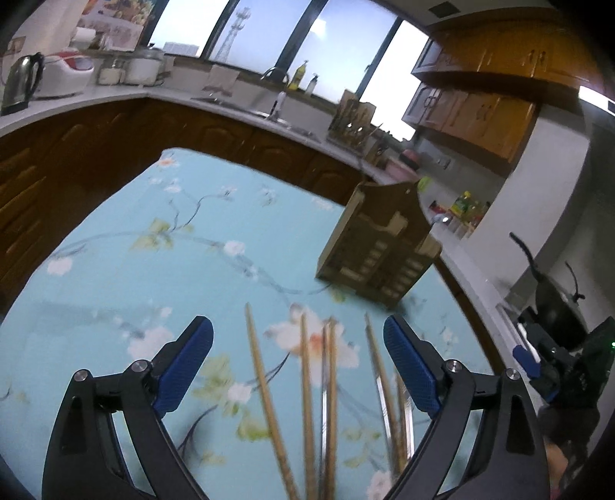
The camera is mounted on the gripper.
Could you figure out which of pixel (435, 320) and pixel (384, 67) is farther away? pixel (384, 67)
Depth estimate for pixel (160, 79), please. approx. 47.7 inches
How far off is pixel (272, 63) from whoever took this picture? approx. 56.0 inches
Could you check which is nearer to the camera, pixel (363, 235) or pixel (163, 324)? pixel (163, 324)
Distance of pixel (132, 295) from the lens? approx. 7.5 inches
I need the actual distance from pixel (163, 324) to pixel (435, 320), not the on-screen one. approx. 17.9 inches
